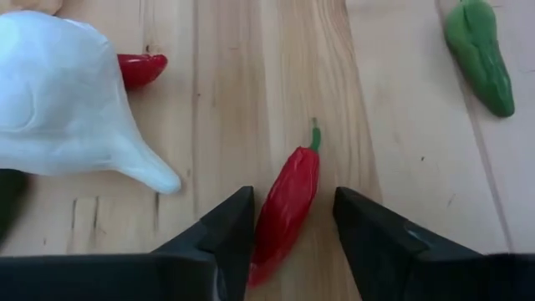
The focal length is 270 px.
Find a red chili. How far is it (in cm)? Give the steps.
Location: (288, 201)
Endpoints: (266, 197), (308, 213)
Size in the image = sqrt((308 - 266)**2 + (213 - 197)**2) = 45 px
Actual size ~ 1.6 cm
Distance = focal length * actual size / size in the image = 270 * 1.6 / 45 = 9.6 cm
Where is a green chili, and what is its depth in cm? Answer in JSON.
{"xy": [478, 52], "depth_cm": 11.5}
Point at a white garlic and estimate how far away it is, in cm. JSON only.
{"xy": [63, 96], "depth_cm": 8.2}
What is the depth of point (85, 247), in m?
0.111
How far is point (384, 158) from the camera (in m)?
0.114
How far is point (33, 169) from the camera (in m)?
0.089
